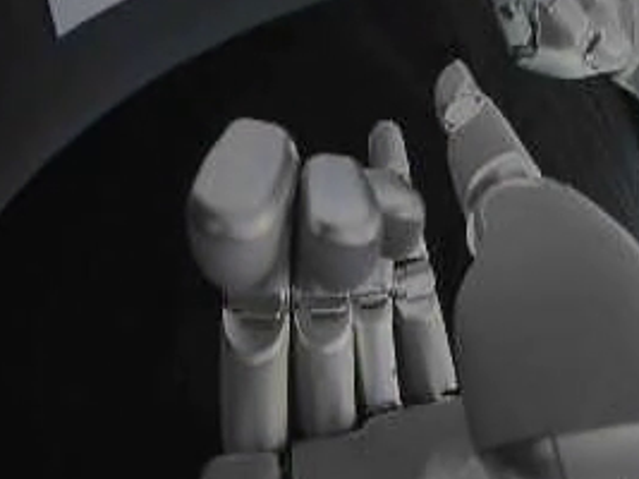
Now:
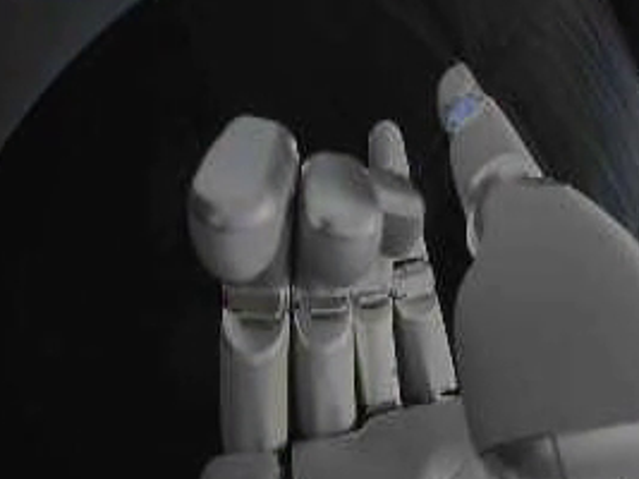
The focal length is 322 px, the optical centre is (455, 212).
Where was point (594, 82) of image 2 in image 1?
[601, 165]
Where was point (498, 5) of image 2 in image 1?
[515, 89]
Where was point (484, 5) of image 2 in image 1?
[502, 89]
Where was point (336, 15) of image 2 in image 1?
[363, 92]
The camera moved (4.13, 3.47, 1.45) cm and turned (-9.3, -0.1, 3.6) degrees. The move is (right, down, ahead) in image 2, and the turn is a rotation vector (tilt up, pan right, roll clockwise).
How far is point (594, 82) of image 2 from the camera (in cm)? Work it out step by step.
In image 1: (601, 165)
Lens distortion: too large to triangulate
Depth ≈ 163.9 cm
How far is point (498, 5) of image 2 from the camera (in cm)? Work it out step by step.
In image 1: (515, 89)
Lens distortion: too large to triangulate
Depth ≈ 110.5 cm
